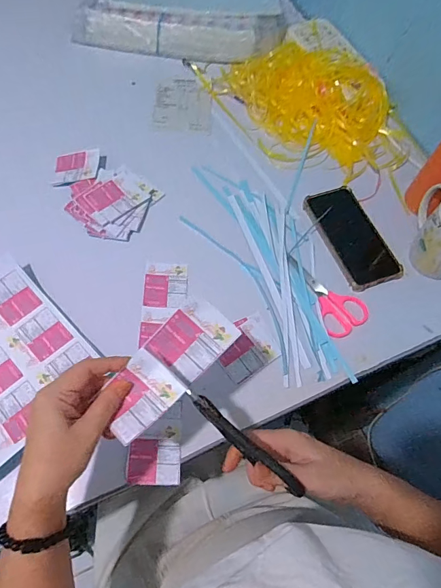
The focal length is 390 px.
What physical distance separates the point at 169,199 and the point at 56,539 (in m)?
0.472

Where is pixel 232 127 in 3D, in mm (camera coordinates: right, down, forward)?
(18, -277, 697)

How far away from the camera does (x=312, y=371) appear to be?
1.603 ft

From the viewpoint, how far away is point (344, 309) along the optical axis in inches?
20.73

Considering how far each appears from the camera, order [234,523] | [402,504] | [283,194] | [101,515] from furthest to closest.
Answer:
[283,194], [101,515], [234,523], [402,504]

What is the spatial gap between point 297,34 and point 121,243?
0.536 meters

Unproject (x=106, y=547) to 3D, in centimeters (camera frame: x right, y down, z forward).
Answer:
(-16.4, 36.4, 50.5)

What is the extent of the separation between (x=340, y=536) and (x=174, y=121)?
0.651 meters

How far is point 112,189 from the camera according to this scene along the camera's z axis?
23.04 inches

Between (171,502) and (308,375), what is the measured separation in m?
0.275

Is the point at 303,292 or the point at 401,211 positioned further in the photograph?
the point at 401,211

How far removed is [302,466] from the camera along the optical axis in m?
0.354

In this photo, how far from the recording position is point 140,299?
20.34 inches

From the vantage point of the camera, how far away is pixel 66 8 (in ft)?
2.418

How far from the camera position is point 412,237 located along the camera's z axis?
596 mm

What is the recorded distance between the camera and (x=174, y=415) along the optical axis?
44.8cm

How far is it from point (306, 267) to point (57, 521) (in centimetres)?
43.3

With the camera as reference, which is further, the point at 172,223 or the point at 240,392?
the point at 172,223

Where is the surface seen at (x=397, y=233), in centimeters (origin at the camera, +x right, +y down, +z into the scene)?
(26.4, -8.7, 60.8)

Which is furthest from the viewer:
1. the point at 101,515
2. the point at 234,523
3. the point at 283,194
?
the point at 283,194

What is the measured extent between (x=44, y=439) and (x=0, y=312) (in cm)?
25.2

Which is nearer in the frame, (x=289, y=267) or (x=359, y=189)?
(x=289, y=267)

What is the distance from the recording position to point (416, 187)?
629mm
